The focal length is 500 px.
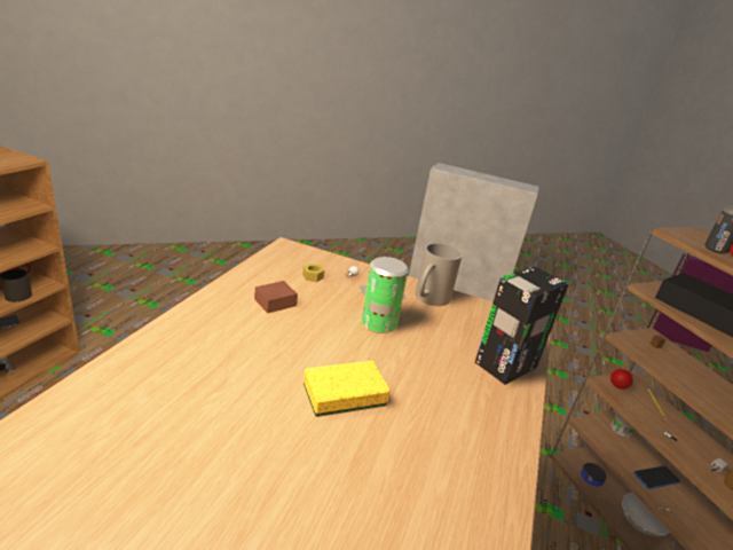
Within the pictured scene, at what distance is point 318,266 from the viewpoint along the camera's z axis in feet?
3.342

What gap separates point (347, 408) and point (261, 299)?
291 mm

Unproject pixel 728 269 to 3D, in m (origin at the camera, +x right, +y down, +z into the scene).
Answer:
(0.949, -0.013, 1.297)

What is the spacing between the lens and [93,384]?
0.671 meters

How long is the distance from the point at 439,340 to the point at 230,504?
456mm

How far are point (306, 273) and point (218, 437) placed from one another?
43.0 centimetres

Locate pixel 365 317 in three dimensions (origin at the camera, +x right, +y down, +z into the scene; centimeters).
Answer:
(-0.1, 7.5, 87.0)

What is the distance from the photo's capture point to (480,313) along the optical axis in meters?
0.984

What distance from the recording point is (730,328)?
1.366 metres

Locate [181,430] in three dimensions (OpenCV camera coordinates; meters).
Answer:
(-0.233, 0.195, 0.624)

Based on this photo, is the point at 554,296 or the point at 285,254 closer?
the point at 554,296

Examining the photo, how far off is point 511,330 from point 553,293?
8.4 cm

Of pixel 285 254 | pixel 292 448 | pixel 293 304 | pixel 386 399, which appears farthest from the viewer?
pixel 285 254

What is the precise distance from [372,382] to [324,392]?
0.244ft

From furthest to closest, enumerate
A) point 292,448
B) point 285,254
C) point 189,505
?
point 285,254
point 292,448
point 189,505

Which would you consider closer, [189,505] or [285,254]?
[189,505]

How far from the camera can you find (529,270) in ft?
2.596

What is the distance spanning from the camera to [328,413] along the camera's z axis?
679 mm

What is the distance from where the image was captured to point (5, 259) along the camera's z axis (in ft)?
5.674

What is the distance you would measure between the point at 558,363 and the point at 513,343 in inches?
76.70

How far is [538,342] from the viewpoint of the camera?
80.0 centimetres

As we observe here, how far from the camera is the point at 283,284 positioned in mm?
918

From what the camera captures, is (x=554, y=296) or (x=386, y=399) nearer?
(x=386, y=399)
